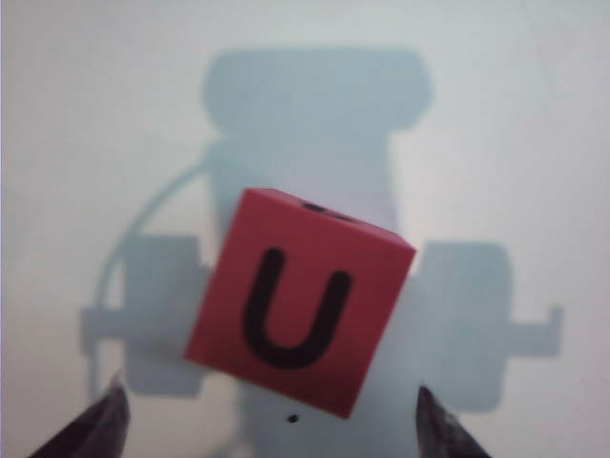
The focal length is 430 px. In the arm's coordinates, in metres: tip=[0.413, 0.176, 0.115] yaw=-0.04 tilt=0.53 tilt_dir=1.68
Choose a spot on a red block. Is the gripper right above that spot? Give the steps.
Red block: at (308, 279)
Spot straight below the gripper: (286, 360)
Gap right in the picture ~ 0.006 m
Gap up in the picture ~ 0.022 m
Picture right, in the arm's axes = (cos(yaw), sin(yaw)) = (cos(-0.04), sin(-0.04)) = (0.999, -0.040)
Picture up, in the arm's axes = (-sin(yaw), cos(yaw)) = (0.040, 0.999)
Move = gap right * picture right + gap up * picture up = 0.006 * (0.999, -0.040) + 0.022 * (0.040, 0.999) = (0.007, 0.022) m
Target = tip + move = (0.413, 0.176) + (0.007, 0.022) = (0.420, 0.198) m
Distance to move = sqrt(0.007**2 + 0.022**2) = 0.023 m
Lined up (within 0.02 m)? 0.023 >= 0.02, so no
